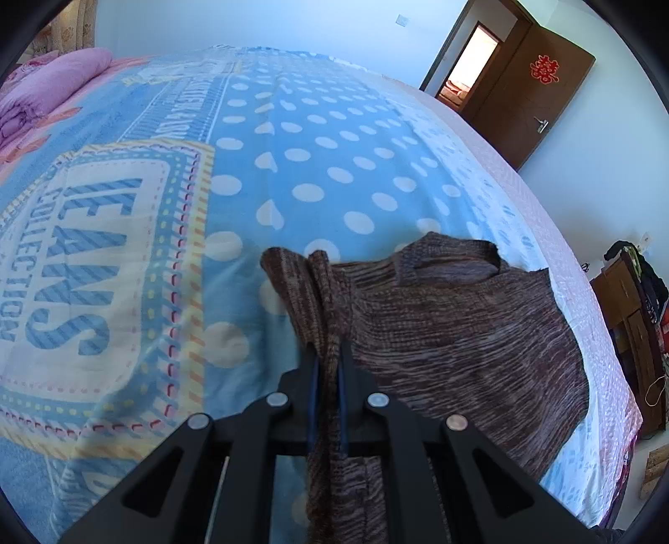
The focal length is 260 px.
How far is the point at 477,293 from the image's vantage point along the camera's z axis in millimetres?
221

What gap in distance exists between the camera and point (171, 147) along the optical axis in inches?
8.42

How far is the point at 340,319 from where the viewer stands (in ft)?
0.401

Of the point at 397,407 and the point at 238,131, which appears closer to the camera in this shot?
the point at 397,407

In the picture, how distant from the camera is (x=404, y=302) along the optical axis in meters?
0.195

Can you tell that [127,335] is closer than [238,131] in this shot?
Yes

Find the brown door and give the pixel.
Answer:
(527, 96)

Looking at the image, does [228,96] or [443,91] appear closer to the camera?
[228,96]

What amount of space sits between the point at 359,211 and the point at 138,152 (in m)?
0.259

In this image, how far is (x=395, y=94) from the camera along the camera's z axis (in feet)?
2.042

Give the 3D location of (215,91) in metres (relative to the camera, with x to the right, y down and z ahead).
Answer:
(-0.192, -0.334, 0.317)

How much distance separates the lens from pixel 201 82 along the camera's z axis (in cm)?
33.2

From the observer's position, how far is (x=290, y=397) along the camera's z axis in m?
0.079

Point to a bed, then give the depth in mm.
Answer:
(292, 138), 289 mm

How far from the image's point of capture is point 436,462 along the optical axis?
2.39 inches

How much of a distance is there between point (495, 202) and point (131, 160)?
0.565 metres

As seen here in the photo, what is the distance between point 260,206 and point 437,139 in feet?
1.585

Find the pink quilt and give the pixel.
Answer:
[49, 92]

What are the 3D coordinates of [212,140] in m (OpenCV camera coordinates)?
(-0.132, -0.166, 0.239)

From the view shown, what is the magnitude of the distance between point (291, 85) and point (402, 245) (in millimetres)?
432
